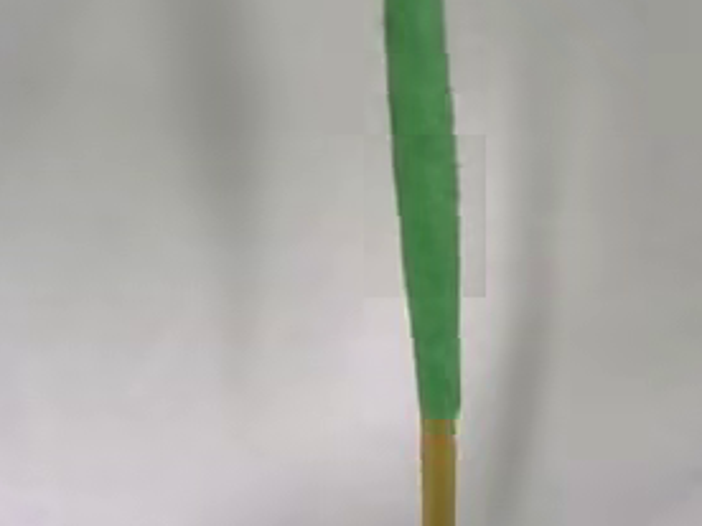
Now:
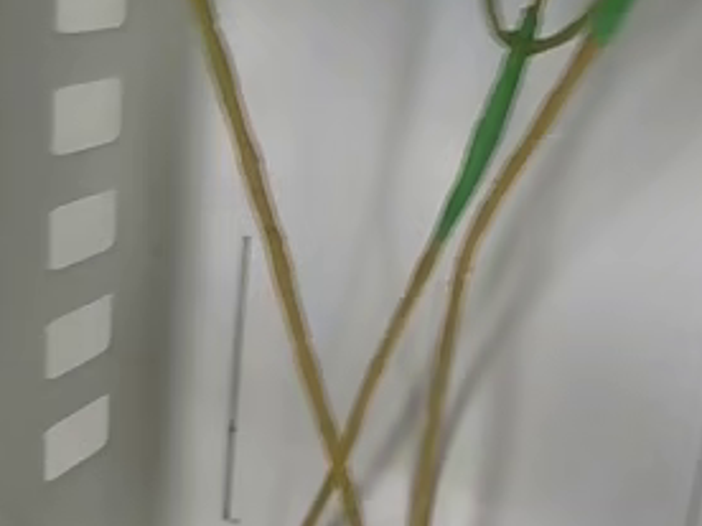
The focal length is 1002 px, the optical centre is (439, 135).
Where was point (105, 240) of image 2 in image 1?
out of view
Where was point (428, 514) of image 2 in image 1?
out of view
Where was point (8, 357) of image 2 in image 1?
out of view
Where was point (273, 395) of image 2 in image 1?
out of view
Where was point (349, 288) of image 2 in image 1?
out of view
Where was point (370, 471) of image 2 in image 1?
out of view
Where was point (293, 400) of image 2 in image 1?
out of view
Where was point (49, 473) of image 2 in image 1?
out of view
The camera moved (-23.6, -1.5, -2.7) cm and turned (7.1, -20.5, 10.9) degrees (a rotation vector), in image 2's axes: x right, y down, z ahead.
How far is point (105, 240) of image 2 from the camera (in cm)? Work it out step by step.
Same point in image 1: out of view, so can't triangulate
Depth ≈ 22.8 cm
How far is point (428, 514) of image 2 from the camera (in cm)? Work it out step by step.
Same point in image 1: out of view, so can't triangulate
Depth ≈ 23.3 cm
